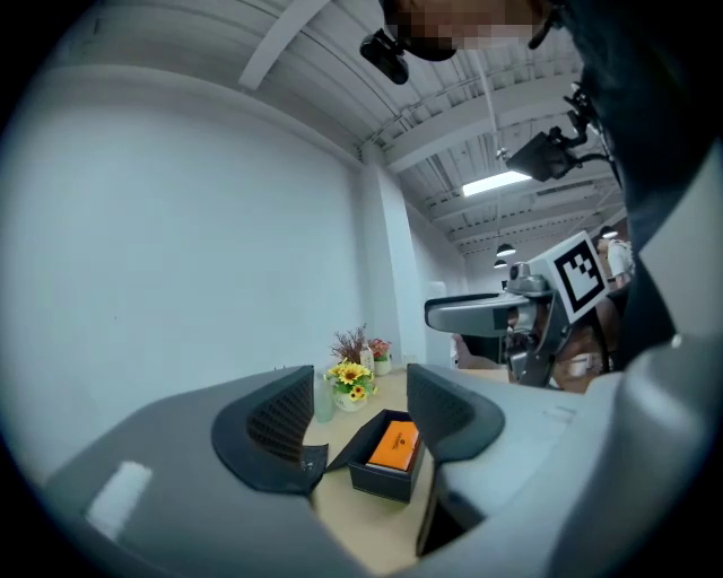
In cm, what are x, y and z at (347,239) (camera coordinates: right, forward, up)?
(-11.7, 142.2, 38.8)

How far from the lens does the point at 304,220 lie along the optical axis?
111.5 cm

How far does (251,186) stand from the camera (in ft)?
2.734

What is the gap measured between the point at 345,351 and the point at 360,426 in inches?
14.76

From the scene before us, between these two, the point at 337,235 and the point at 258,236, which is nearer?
the point at 258,236

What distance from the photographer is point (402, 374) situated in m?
0.842

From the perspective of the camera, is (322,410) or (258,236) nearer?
(322,410)

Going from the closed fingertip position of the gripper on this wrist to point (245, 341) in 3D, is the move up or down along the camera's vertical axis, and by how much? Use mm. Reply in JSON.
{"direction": "down", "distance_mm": 235}

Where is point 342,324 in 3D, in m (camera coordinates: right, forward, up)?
(-0.139, 1.267, -0.300)

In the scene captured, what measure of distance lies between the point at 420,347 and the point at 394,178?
1.917 m

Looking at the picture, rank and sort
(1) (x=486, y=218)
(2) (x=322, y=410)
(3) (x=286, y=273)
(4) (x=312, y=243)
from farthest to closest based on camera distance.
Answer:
(1) (x=486, y=218) → (4) (x=312, y=243) → (3) (x=286, y=273) → (2) (x=322, y=410)

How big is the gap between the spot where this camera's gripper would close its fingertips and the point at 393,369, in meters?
0.946

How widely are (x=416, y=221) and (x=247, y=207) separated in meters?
2.641

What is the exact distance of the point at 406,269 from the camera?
5.276ft

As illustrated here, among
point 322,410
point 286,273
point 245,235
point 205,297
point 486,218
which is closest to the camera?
point 322,410

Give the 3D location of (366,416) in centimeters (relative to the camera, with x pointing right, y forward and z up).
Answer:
(1.9, 51.9, -46.8)

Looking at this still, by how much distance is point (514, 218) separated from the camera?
10.781 feet

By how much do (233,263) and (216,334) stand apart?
36.2 centimetres

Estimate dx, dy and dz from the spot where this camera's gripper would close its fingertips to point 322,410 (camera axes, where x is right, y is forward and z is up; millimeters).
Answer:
(-139, 384, -373)

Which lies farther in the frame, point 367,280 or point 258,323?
point 367,280

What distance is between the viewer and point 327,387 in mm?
533

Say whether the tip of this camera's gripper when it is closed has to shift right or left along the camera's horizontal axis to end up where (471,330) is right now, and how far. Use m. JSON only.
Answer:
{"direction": "right", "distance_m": 0.092}

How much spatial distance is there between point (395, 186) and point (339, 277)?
1313 millimetres

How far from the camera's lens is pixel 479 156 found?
1.792m

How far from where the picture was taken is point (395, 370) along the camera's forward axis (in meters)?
0.898

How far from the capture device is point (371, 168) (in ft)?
5.224

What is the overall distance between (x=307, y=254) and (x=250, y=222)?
41.1 cm
